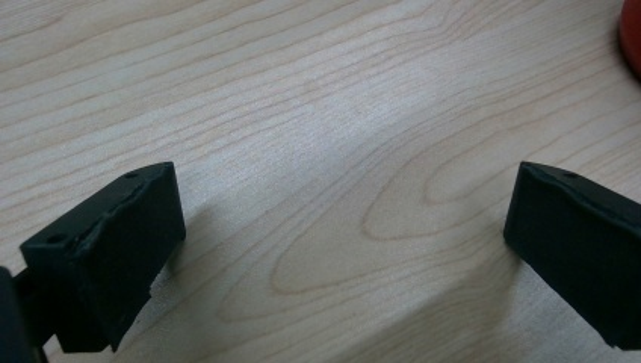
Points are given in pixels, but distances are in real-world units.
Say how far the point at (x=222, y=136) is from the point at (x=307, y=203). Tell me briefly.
~4.1cm

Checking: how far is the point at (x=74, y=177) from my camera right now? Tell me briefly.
Maybe 11.4cm.

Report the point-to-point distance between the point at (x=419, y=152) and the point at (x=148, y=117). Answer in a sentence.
They're about 10.1cm apart.

